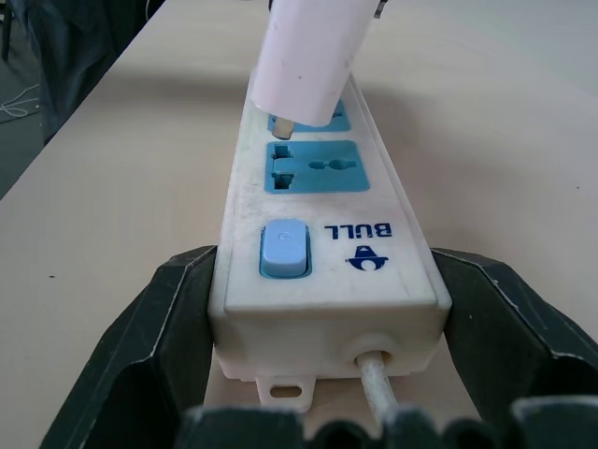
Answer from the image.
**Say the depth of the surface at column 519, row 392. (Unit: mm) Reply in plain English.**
Maybe 63mm.

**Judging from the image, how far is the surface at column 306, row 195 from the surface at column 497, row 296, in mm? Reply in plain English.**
Around 55mm.

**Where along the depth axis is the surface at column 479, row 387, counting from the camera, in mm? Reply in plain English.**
The camera is 73mm from the surface at column 479, row 387.

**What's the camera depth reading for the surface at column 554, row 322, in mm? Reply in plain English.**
I'd estimate 62mm.

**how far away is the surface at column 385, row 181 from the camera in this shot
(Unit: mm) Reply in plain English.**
Roughly 112mm.

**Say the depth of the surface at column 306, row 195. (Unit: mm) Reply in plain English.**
Maybe 106mm.

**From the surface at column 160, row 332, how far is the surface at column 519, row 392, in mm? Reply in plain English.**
Close to 62mm.

